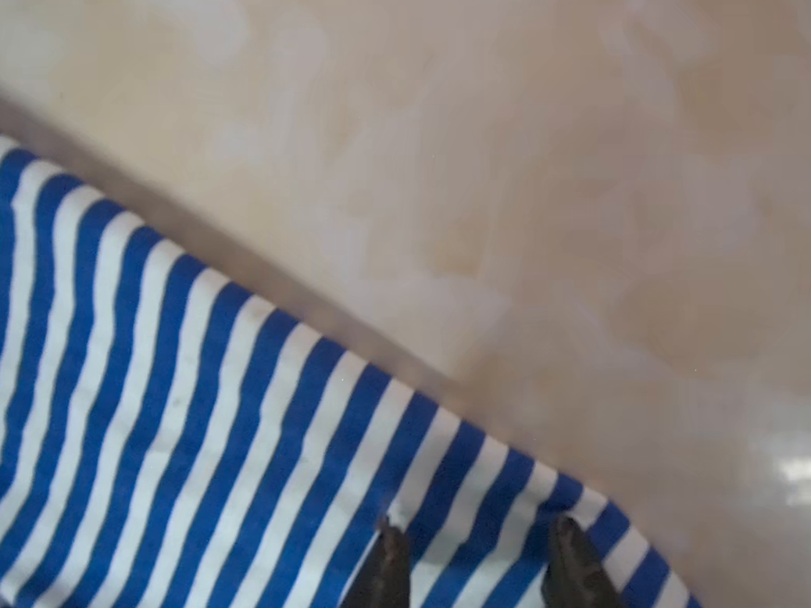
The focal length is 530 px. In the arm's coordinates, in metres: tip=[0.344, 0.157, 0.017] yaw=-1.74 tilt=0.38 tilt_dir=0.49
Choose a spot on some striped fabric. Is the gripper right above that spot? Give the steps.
Striped fabric: at (78, 473)
Going straight down, the gripper lands at: (473, 543)
Error right in the picture ≈ -0.087 m
Error up in the picture ≈ 0.002 m
Picture right, in the arm's axes = (cos(yaw), sin(yaw)) = (cos(-1.74), sin(-1.74)) = (-0.168, -0.986)
Picture up, in the arm's axes = (-sin(yaw), cos(yaw)) = (0.986, -0.168)
Move = error right · picture right + error up · picture up = -0.087 · (-0.168, -0.986) + 0.002 · (0.986, -0.168) = (0.017, 0.085) m
New position = tip + move = (0.344, 0.157) + (0.017, 0.085) = (0.361, 0.242) m
Distance to move = √(0.017² + 0.085²) = 0.087 m
Lined up (within 0.02 m)? 0.087 ≥ 0.02, so no
